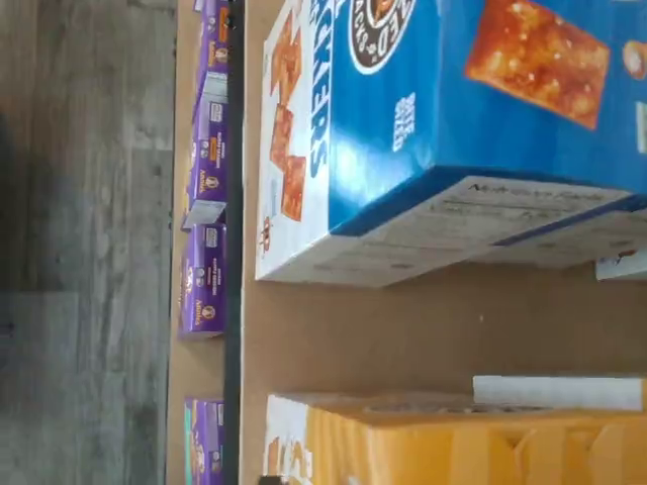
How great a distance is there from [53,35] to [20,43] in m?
0.05

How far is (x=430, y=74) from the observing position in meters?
0.14

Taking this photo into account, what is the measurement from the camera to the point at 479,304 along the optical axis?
372 mm

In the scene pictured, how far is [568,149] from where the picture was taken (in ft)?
0.46

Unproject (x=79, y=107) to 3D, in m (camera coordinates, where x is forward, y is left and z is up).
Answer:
(1.024, 0.422, 0.243)

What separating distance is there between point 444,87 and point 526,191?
3.5 cm

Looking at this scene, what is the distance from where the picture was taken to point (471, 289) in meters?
0.37

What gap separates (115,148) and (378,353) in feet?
2.69

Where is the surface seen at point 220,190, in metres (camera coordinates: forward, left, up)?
(0.796, 0.145, 0.082)

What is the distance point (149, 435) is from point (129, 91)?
576 mm

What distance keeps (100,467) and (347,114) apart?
0.90 m

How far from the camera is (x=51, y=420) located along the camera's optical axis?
929mm

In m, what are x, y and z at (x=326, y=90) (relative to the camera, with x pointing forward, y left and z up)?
(0.226, 0.002, 0.060)

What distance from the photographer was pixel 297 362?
0.33 metres

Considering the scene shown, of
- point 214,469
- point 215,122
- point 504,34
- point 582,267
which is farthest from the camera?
point 215,122

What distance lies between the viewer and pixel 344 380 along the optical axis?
0.34m

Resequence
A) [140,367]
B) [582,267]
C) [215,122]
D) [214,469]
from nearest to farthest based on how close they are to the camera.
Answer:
[582,267], [214,469], [215,122], [140,367]

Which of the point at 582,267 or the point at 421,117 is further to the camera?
the point at 582,267

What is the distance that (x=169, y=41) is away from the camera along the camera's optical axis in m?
1.09

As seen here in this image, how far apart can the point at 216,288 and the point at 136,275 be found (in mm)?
290

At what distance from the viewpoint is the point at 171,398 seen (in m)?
0.93

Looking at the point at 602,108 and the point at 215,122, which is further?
the point at 215,122

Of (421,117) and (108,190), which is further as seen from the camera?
(108,190)
